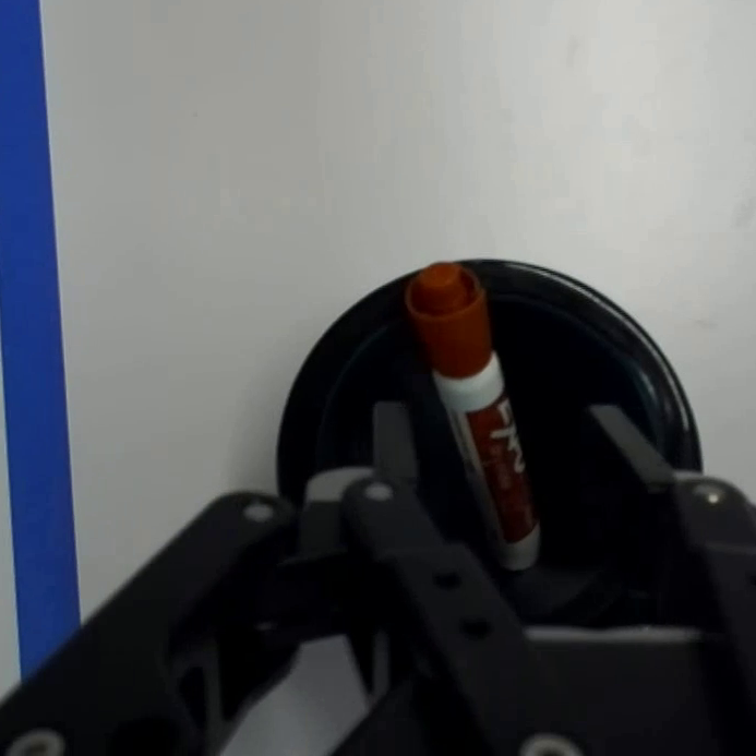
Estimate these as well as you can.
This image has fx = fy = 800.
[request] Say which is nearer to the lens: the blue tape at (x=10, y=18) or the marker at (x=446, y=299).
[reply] the marker
